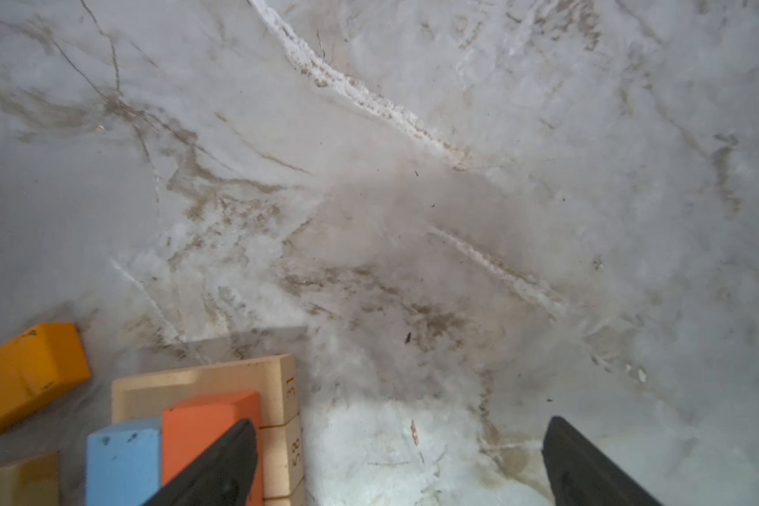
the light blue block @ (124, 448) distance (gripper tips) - 10.2 centimetres.
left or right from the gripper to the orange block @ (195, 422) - Left.
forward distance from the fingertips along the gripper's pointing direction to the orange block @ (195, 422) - 1.2 centimetres.
